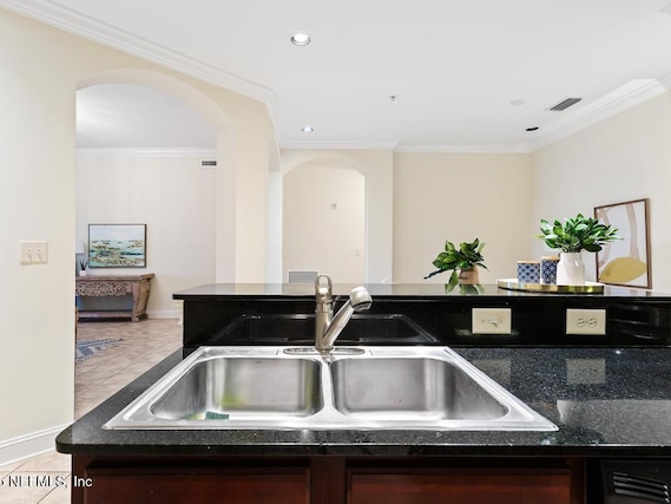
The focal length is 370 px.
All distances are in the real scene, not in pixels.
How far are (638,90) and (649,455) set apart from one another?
12.7 ft

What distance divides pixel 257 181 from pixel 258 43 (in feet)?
3.70

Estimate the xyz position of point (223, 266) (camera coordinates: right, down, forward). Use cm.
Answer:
(-97, 12, 321)

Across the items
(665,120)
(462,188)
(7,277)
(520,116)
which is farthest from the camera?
(462,188)

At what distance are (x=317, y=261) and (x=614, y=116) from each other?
4896 mm

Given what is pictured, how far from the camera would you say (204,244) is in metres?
5.90

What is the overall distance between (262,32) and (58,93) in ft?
4.21

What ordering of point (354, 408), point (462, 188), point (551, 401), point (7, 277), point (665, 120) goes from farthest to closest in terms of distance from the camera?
point (462, 188) → point (665, 120) → point (7, 277) → point (354, 408) → point (551, 401)

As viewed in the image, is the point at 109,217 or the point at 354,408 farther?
the point at 109,217

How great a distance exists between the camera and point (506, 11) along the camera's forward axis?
218 centimetres

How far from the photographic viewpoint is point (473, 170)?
5081mm

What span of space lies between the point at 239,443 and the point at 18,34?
2.63 meters

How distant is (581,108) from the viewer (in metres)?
3.73

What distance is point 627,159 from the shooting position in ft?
11.1

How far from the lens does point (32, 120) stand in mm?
2078

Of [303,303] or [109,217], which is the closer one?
[303,303]

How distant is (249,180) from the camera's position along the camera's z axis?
3271mm

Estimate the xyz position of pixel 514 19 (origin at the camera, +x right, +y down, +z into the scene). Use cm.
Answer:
(110, -143, 226)

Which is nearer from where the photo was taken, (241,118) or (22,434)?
(22,434)

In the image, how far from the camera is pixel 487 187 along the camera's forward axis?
508 centimetres

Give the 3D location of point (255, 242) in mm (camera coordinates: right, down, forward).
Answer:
(-724, -85, 3333)

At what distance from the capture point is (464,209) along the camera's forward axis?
509 centimetres

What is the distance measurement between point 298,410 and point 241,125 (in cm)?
276
